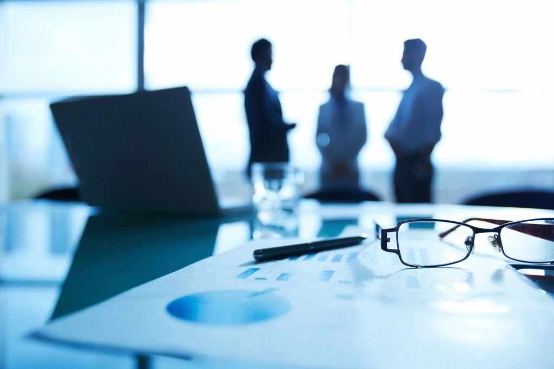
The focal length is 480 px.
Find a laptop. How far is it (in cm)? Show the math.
Position in the image: (139, 153)
Edges: (50, 105), (249, 208)
Size in pixels = sqrt((249 - 50)^2 + (208 - 105)^2) = 224 px
True size ≈ 33.8 cm
Distance from the camera = focal length * true size / size in pixels = 480 * 33.8 / 224 = 72.4 cm
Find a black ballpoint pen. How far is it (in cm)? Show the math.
Position in the image: (305, 248)
Edges: (253, 255), (366, 237)
Size in pixels = sqrt((366 - 253)^2 + (255 - 237)^2) = 114 px
True size ≈ 11.1 cm
Distance from the camera = focal length * true size / size in pixels = 480 * 11.1 / 114 = 46.7 cm
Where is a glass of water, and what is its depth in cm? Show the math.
Position in the image: (276, 189)
Edges: (272, 222), (278, 162)
Size in pixels = sqrt((278 - 272)^2 + (222 - 162)^2) = 60 px
True size ≈ 9.8 cm
Distance from the camera = focal length * true size / size in pixels = 480 * 9.8 / 60 = 78.4 cm
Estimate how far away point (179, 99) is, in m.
0.64
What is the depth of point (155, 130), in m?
0.68
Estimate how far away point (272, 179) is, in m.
0.78
